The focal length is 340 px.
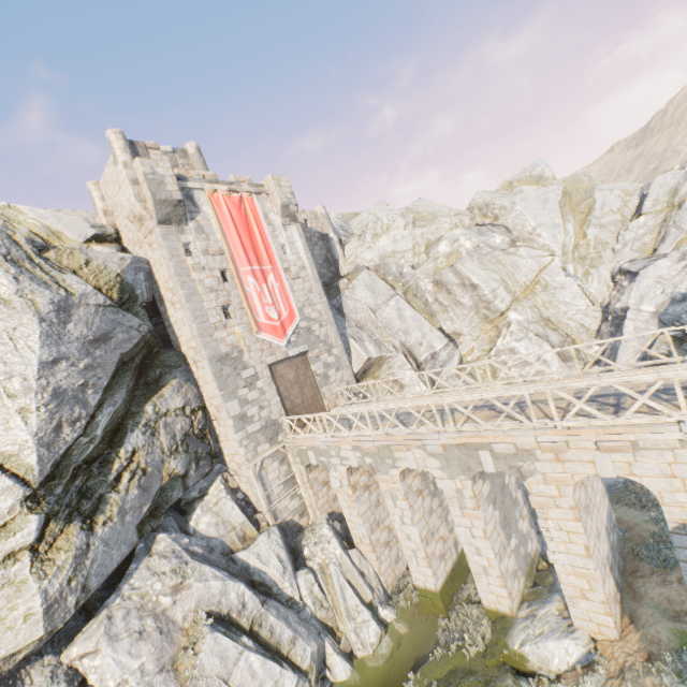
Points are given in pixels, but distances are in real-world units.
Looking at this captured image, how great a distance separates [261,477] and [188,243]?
11915mm

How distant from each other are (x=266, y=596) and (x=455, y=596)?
8.05m

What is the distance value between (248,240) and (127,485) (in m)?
12.8

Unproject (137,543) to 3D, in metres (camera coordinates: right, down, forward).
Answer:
(-7.63, 7.43, 12.75)

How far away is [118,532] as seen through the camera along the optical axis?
40.0 ft

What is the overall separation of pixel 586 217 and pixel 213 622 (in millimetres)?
33698

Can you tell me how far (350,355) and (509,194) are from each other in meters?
19.6

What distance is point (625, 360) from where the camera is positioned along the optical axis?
65.8ft

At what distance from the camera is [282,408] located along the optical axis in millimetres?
18422

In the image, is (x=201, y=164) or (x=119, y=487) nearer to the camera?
(x=119, y=487)

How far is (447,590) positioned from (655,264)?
2206cm

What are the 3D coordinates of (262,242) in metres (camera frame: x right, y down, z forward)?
(-4.62, -5.78, 19.58)

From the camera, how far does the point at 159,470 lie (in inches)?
561

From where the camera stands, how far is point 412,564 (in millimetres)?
14586

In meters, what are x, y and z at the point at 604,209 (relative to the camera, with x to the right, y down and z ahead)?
(19.92, -10.18, 26.17)

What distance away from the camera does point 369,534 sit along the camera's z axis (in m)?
16.1

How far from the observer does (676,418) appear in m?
7.64

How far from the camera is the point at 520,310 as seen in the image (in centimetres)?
2470

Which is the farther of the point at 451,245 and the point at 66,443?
the point at 451,245

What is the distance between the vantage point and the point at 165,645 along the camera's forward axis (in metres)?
11.5

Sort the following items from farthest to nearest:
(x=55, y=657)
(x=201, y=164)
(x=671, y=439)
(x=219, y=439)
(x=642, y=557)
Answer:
(x=201, y=164) > (x=219, y=439) > (x=642, y=557) > (x=55, y=657) > (x=671, y=439)

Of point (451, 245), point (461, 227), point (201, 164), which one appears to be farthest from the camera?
point (461, 227)

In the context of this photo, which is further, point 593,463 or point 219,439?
point 219,439
